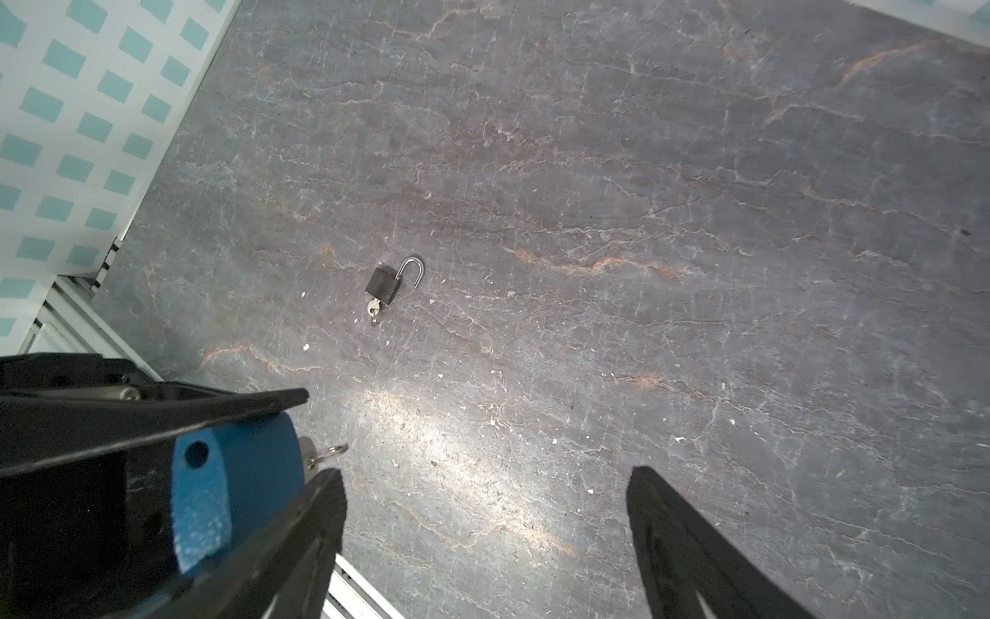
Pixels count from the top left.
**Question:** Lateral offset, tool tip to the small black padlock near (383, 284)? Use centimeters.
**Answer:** left: 11.2

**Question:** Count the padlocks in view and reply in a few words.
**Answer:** One padlock

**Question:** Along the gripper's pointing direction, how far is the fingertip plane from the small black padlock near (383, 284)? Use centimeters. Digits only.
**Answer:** 29.4

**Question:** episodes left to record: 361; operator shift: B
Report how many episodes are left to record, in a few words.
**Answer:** 361 episodes

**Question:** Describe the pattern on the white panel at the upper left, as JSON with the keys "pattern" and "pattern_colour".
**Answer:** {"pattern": "grid of squares", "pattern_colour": "light teal"}

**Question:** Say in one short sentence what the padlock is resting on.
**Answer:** The padlock is resting on a grey, marble-look surface.

